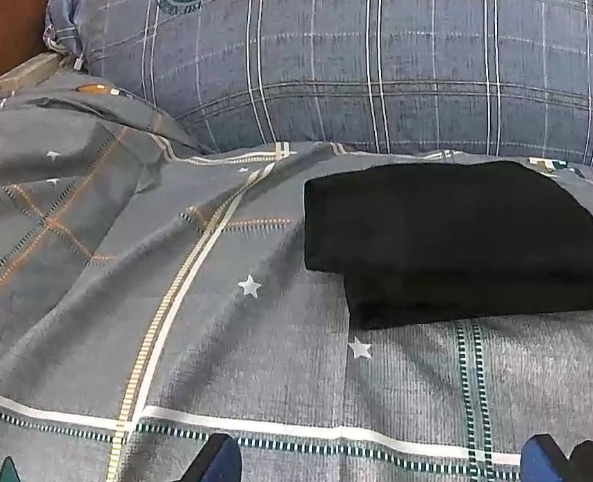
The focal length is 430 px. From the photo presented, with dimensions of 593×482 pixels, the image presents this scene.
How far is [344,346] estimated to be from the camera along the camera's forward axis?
26.4 centimetres

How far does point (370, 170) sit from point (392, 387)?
0.559 feet

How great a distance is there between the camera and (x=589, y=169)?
51.6 centimetres

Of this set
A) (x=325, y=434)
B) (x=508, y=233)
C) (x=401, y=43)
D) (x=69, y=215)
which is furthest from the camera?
(x=401, y=43)

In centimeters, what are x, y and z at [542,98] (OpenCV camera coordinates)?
(33.1, -22.0, 51.0)

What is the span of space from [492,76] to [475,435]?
491 mm

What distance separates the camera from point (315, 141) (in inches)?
23.09

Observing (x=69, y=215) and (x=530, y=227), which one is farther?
(x=69, y=215)

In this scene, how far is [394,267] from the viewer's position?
24.7 cm

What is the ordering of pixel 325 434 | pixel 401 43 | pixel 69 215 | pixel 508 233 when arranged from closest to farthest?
1. pixel 325 434
2. pixel 508 233
3. pixel 69 215
4. pixel 401 43

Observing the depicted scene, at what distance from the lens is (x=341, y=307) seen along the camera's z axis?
0.29 meters

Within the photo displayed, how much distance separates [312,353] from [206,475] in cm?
17.5

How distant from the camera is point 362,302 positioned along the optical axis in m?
0.26

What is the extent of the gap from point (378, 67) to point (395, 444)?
1.577 feet

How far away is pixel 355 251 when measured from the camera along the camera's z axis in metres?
0.26

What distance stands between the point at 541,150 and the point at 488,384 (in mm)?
451

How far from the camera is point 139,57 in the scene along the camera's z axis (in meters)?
0.57

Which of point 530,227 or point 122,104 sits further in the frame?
point 122,104

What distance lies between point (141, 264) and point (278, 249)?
0.12 metres

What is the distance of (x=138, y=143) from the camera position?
0.51 m

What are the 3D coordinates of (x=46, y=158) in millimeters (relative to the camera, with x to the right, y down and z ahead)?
(-270, -100, 396)

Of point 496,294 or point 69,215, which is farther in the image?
point 69,215

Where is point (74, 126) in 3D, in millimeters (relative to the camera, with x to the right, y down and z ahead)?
(-268, -146, 449)
